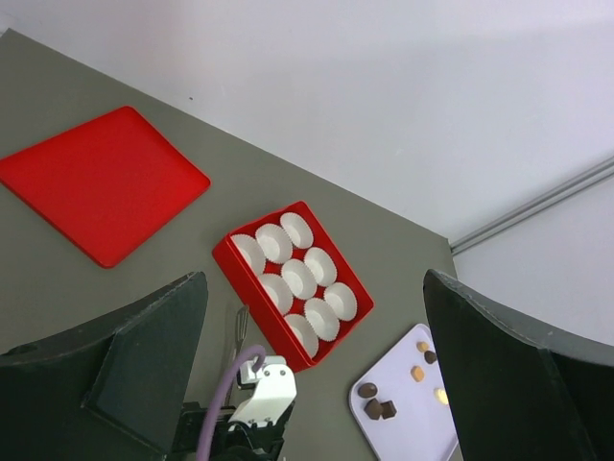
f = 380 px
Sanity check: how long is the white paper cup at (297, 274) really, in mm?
75 mm
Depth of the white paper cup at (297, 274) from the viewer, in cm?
67.7 cm
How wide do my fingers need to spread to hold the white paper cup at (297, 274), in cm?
4.9 cm
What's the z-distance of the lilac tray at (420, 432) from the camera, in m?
0.699 m
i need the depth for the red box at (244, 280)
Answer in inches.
23.2 in
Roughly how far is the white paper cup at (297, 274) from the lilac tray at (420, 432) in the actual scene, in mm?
380 mm
